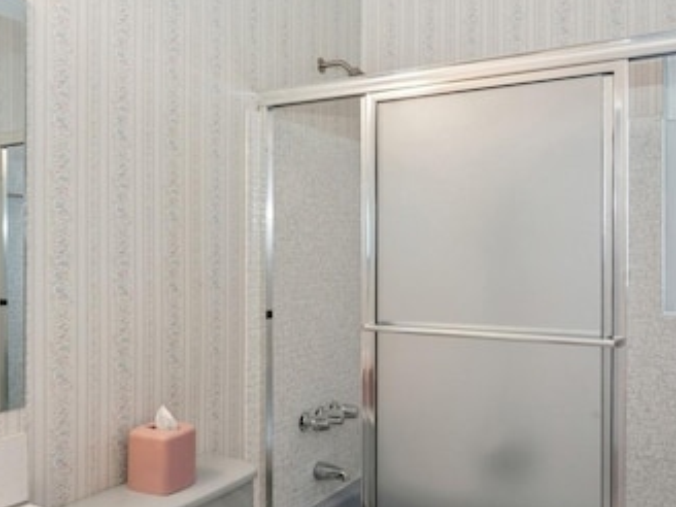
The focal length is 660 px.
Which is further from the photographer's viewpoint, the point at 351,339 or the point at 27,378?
the point at 351,339

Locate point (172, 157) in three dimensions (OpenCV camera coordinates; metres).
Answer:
(-0.47, -0.27, 1.91)

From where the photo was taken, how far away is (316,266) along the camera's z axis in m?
2.49

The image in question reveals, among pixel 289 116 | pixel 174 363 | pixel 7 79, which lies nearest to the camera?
pixel 7 79

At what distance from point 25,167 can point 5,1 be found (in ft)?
1.19

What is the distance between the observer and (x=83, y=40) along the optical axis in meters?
1.66

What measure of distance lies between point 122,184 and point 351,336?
122 cm

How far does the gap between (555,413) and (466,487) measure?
1.16 ft

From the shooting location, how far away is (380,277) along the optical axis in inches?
79.1

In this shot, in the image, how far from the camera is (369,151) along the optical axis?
201 centimetres

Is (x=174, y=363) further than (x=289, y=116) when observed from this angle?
No

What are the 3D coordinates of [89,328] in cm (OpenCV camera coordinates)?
(-62, 19, 168)

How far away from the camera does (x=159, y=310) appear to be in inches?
73.9

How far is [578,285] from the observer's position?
1672 mm

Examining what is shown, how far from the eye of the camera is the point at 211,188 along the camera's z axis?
205 centimetres

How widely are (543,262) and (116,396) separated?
1174mm

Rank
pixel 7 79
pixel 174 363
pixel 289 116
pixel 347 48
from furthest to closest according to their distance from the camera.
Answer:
pixel 347 48, pixel 289 116, pixel 174 363, pixel 7 79

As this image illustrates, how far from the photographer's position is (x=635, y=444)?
242 cm

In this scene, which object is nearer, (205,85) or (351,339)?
(205,85)

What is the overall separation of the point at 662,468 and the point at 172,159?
6.66 feet

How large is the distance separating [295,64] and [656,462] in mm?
1985

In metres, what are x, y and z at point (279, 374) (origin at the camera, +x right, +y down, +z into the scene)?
(-0.20, 0.42, 2.30)

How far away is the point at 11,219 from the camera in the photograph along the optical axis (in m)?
1.49
